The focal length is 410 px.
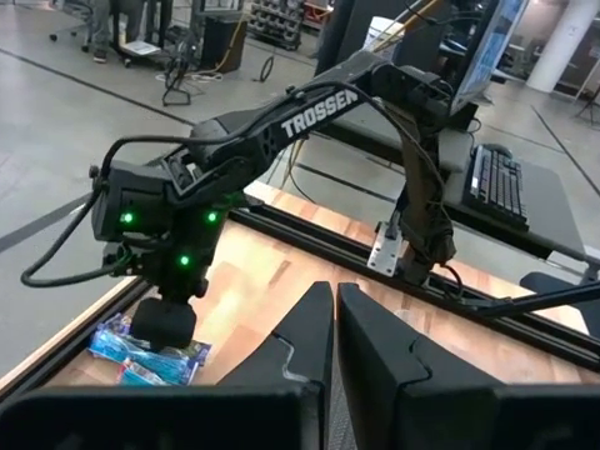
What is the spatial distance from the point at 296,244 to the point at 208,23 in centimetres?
373.8

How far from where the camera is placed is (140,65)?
13.061 ft

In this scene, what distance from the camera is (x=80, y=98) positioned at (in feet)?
9.983

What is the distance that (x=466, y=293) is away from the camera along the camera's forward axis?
2.458 ft

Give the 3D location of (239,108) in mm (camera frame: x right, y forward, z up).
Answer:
(-546, 3646, 1050)

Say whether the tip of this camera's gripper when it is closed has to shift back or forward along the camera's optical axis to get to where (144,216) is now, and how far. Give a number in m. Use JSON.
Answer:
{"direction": "forward", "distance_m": 0.281}

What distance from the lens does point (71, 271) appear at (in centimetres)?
166.6

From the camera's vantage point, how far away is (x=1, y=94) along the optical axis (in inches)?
109.89

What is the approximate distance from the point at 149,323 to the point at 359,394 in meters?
0.356

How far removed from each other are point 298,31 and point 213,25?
159.6 cm

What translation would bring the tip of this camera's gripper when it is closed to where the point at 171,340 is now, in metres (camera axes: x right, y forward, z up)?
(-0.137, 0.292, -0.095)

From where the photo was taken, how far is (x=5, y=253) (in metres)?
1.667

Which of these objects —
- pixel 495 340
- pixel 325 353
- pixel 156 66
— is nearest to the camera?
pixel 325 353

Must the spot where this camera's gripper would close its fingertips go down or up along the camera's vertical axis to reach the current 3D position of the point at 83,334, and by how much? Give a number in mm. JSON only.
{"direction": "down", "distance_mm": 112}

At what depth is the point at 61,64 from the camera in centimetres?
349.7

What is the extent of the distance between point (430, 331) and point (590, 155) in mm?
5420

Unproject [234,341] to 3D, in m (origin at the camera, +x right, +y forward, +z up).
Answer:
(-0.089, 0.549, -0.159)

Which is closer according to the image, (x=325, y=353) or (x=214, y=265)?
(x=325, y=353)

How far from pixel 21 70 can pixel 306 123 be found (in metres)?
3.739

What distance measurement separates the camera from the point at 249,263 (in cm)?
69.3

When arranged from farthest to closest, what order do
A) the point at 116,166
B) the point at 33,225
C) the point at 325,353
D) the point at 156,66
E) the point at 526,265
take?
the point at 156,66
the point at 526,265
the point at 33,225
the point at 116,166
the point at 325,353

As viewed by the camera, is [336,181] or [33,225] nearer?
[33,225]

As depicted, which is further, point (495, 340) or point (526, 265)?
point (526, 265)

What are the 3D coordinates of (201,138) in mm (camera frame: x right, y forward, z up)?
(-98, 406, 87)

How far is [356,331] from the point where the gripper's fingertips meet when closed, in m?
0.030

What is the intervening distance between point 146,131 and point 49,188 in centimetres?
94.3

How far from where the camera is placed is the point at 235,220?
30.84 inches
